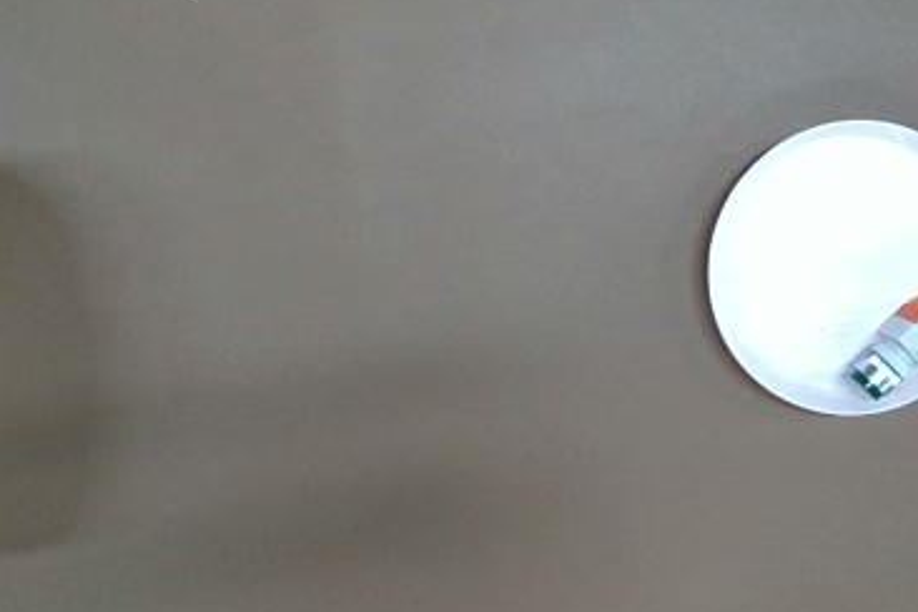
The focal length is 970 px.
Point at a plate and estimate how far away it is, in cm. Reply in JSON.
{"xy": [856, 216], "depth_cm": 61.3}
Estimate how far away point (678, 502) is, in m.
0.638
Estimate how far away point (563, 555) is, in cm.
64.2
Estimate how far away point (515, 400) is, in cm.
63.0
